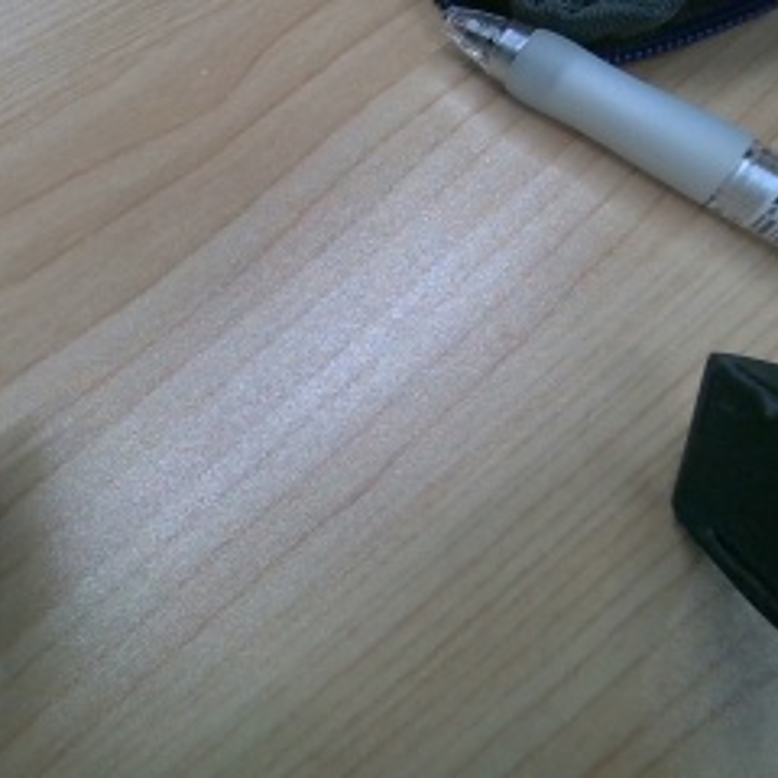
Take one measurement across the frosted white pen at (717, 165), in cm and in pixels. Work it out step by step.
Real size ≈ 1.2 cm
Opposite edges: (699, 200), (737, 129)
Size in the image = √((737 − 699)² + (200 − 129)²) = 81 px
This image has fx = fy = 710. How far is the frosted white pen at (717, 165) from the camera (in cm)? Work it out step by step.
Distance = focal length × real size / size in the image = 710 × 1.2 / 81 = 10.5 cm
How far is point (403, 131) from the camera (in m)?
0.12
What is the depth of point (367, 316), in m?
0.11
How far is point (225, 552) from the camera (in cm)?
9.6
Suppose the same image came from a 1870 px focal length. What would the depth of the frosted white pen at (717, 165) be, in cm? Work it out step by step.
Distance = focal length × real size / size in the image = 1870 × 1.2 / 81 = 27.7 cm
